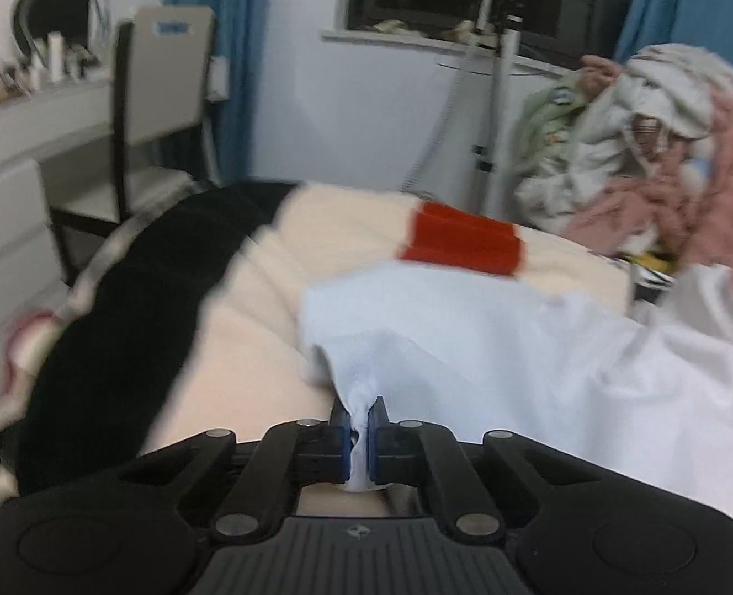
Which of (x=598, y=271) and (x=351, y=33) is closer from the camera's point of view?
(x=598, y=271)

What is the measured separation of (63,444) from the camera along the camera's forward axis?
128 mm

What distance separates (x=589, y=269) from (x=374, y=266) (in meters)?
0.190

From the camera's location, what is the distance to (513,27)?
0.883m

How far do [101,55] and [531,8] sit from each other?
1.608 m

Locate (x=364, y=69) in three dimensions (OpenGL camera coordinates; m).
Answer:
(-0.004, 0.846, -1.348)

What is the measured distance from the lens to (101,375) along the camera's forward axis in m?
0.160

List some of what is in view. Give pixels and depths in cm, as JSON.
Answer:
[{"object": "metal stand", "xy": [493, 87], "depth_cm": 96.5}, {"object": "chair", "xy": [161, 105], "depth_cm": 89.1}]

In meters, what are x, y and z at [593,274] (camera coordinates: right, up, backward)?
(0.191, 0.020, -0.307)

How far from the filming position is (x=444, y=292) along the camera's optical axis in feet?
0.822

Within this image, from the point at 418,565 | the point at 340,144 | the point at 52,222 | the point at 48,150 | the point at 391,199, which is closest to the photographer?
the point at 418,565

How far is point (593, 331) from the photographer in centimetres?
23.4

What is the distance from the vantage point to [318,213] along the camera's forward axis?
1.131 feet

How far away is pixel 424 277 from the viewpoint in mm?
258

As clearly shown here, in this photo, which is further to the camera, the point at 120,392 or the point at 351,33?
the point at 351,33

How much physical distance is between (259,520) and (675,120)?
1.063m

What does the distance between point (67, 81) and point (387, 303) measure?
1361 millimetres

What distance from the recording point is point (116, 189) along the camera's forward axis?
0.883 meters
